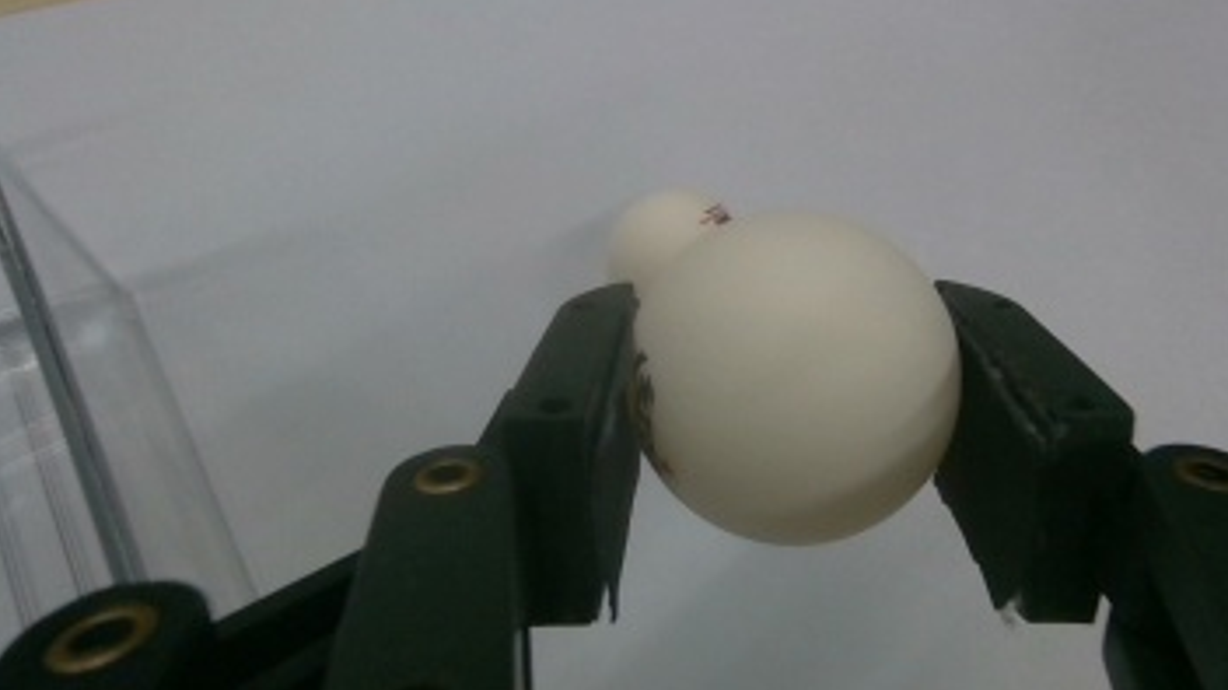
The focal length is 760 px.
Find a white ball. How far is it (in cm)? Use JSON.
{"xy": [669, 218], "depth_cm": 19.8}
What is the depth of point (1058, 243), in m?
0.268
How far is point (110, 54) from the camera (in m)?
0.244
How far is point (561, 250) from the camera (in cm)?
23.3
